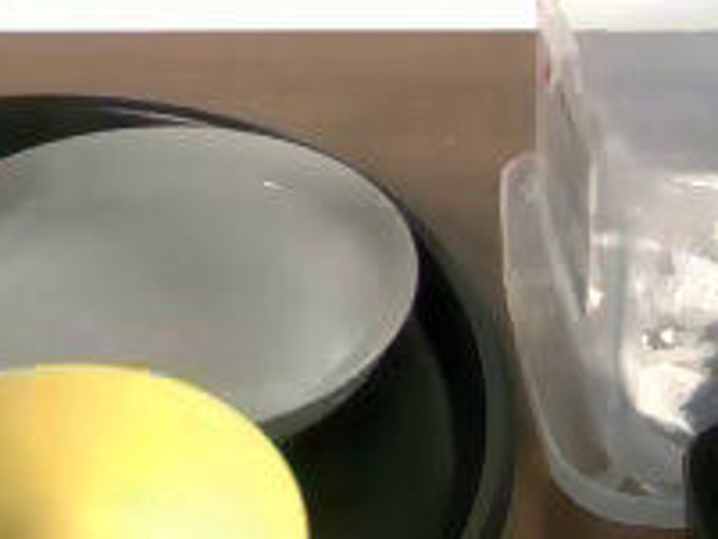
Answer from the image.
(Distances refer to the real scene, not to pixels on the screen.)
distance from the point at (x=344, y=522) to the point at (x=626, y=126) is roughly 8.5 in
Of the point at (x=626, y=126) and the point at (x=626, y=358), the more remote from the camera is the point at (x=626, y=126).
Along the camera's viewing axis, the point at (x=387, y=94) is 21.8 in out.
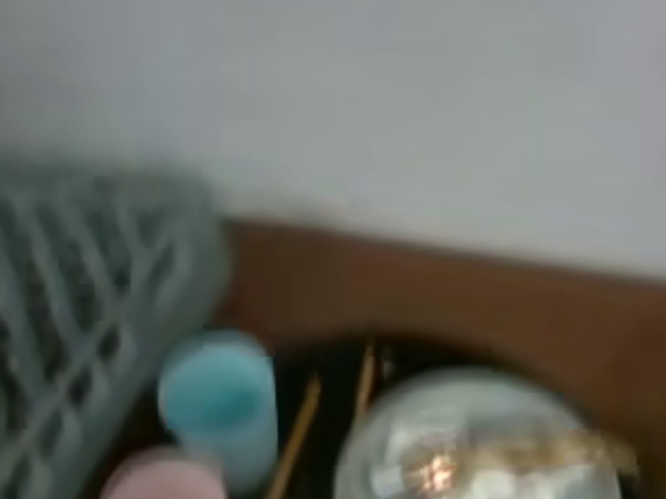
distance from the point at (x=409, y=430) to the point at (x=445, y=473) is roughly 2.1 in
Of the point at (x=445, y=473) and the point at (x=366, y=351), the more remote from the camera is the point at (x=366, y=351).
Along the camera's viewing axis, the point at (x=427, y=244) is 27.3 in out.
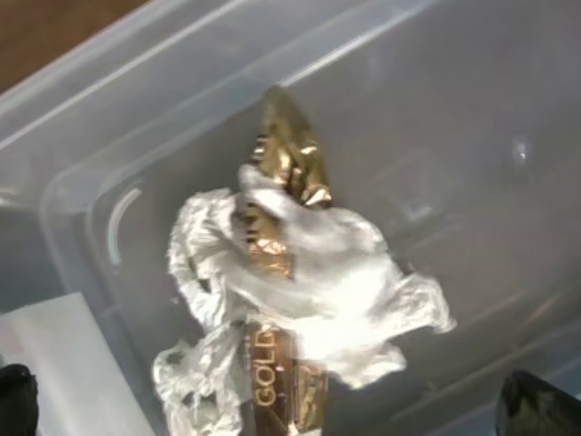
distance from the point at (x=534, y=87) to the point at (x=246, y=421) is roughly 8.2 in
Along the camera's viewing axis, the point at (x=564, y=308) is 9.3 in out.
